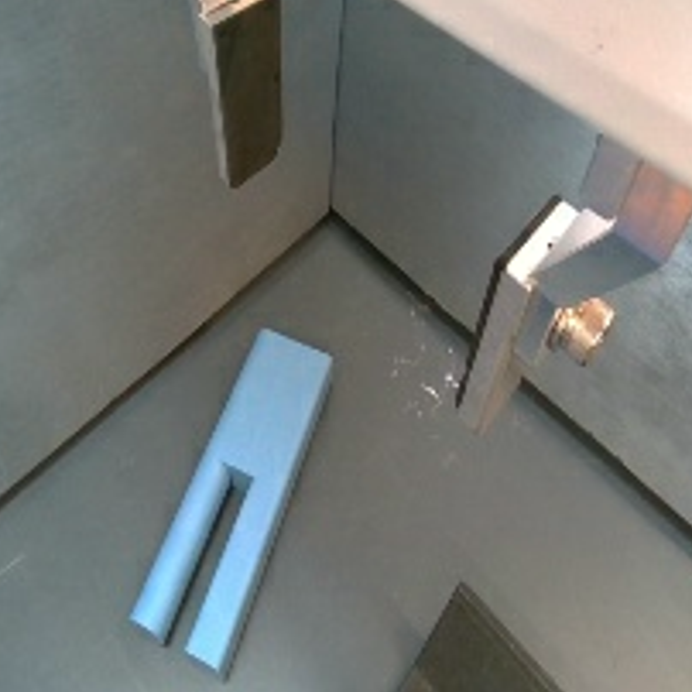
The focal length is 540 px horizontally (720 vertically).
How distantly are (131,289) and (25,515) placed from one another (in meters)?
0.117

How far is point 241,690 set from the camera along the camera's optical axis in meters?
0.258

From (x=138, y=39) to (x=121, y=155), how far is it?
5.6 cm

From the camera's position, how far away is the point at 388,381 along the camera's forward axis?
1.151ft

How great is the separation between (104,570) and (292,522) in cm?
10.5

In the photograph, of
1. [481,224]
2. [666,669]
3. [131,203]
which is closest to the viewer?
[666,669]

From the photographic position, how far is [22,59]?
29.5 cm

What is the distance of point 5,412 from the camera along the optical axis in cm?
29.2

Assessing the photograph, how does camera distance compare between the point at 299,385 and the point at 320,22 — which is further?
the point at 320,22

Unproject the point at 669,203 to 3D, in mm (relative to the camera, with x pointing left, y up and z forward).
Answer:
(-50, 17, 86)

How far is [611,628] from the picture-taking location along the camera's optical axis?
0.922 ft

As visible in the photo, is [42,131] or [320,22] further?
[320,22]

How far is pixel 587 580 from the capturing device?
293mm

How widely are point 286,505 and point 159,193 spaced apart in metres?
0.169

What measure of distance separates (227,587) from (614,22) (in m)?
0.248

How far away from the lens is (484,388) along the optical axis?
0.129 m

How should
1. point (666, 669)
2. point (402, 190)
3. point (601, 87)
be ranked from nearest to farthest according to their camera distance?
point (601, 87), point (666, 669), point (402, 190)

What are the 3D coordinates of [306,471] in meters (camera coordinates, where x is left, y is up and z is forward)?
(0.024, -0.056, 0.318)

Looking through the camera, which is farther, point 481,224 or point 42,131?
point 481,224

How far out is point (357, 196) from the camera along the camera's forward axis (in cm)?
40.4

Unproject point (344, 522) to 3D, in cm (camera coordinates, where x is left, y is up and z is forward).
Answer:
(0.1, -7.5, 30.3)

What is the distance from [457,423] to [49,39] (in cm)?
29.5

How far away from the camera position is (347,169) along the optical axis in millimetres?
410
